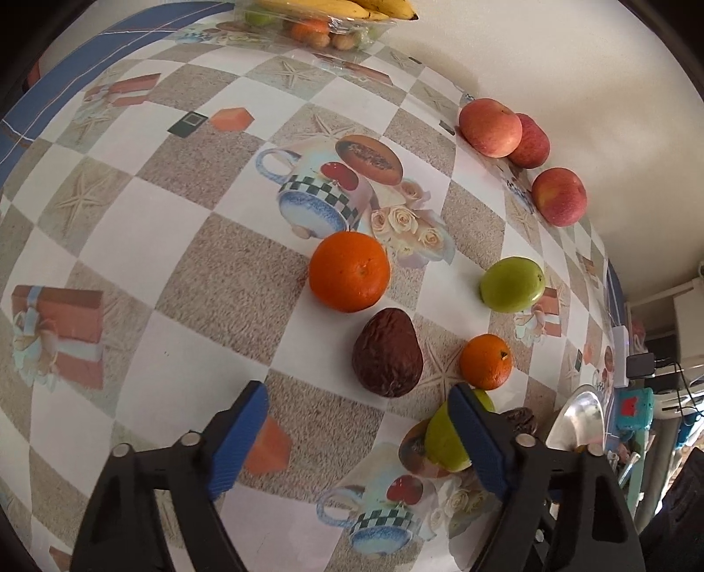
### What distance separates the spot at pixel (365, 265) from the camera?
roughly 119 mm

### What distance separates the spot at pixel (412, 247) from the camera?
roughly 171 mm

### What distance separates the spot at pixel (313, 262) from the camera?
roughly 122 mm

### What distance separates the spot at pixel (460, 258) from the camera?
roughly 187 mm

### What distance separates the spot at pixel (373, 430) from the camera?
roughly 137 mm

